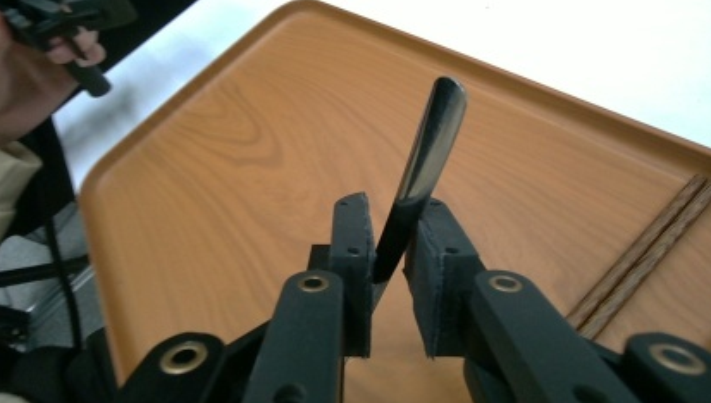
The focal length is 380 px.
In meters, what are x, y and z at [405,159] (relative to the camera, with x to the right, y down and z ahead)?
(0.028, -0.024, 0.213)

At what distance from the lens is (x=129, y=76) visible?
1.410ft

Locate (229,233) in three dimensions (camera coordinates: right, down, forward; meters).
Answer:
(-0.079, 0.020, 0.235)

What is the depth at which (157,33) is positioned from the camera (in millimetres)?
469

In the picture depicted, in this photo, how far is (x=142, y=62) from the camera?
439mm

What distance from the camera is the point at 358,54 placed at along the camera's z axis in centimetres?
28.2

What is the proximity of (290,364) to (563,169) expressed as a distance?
168 mm

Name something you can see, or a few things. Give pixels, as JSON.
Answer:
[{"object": "handle", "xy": [424, 167]}]

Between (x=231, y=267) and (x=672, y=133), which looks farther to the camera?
(x=231, y=267)

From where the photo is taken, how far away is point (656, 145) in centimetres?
15.9

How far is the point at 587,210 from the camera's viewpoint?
0.162m

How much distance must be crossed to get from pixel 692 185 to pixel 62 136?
53.7 cm

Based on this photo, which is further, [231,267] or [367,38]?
[367,38]

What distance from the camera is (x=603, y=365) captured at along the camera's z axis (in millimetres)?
50

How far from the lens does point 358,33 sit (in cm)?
29.4

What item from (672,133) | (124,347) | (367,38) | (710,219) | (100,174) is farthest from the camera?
(100,174)

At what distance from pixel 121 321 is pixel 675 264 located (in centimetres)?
28.5

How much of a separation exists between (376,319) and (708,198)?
14.1cm
